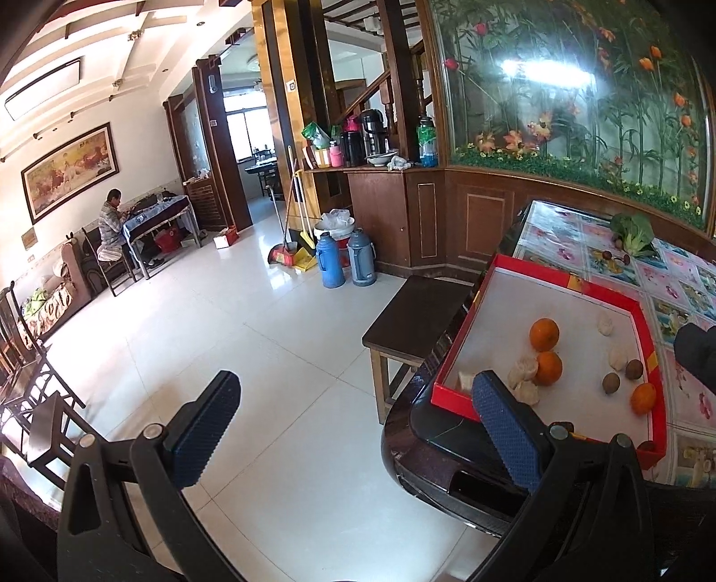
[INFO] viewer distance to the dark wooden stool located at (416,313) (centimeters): 77.3
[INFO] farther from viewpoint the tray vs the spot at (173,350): spot at (173,350)
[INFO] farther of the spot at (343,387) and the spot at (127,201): spot at (127,201)
